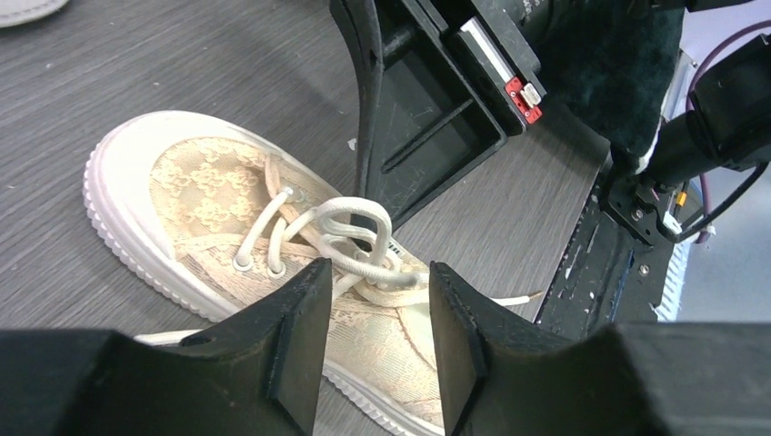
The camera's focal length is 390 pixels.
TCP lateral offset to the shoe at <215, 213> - Left 8 cm.
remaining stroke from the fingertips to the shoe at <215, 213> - 5 cm.
